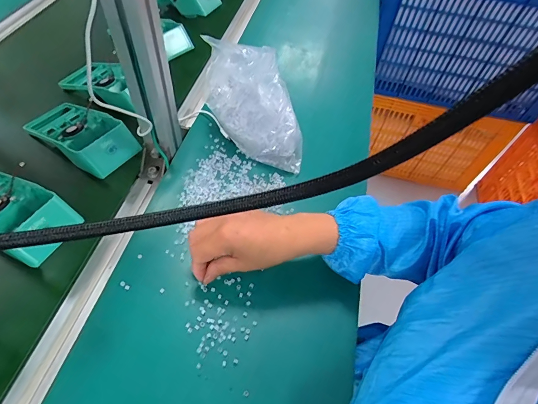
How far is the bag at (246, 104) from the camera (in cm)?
50.5
